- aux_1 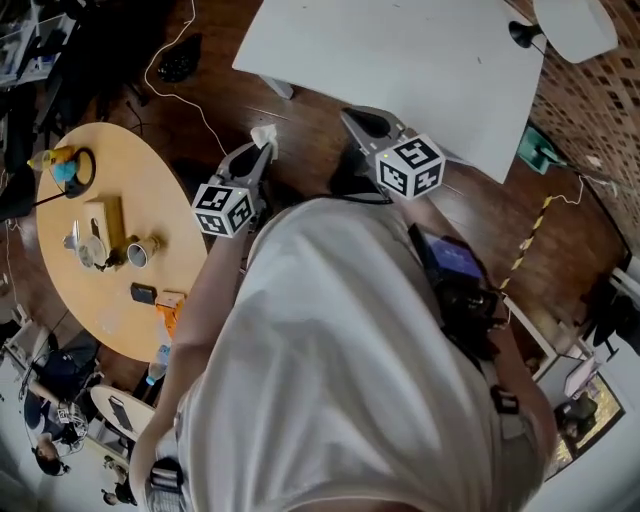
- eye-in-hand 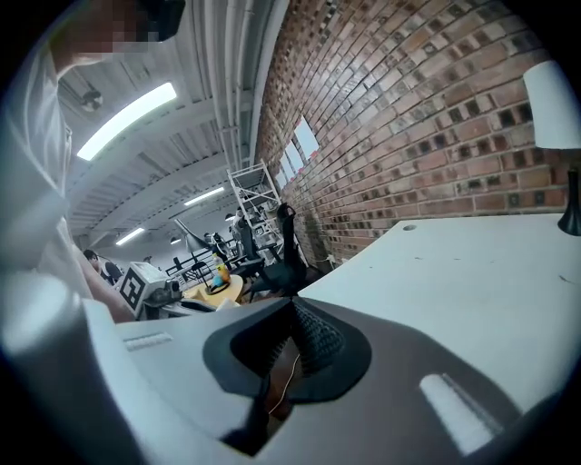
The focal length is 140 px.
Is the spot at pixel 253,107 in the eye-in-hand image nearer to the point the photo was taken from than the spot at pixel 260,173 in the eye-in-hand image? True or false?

True.

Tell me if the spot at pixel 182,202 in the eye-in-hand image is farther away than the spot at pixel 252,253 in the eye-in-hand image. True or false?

True.

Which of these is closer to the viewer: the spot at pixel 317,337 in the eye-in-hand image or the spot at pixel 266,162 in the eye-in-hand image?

The spot at pixel 317,337 in the eye-in-hand image.

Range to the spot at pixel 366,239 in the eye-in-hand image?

About 2.9 feet.

